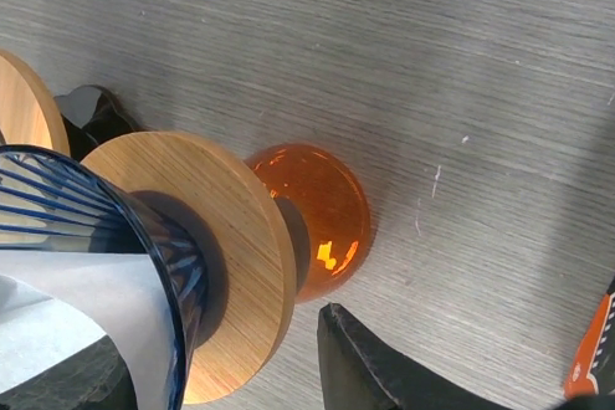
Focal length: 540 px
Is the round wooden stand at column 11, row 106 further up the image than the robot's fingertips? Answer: yes
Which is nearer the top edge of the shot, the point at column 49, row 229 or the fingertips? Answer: the point at column 49, row 229
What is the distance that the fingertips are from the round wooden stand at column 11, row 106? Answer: 0.192 m
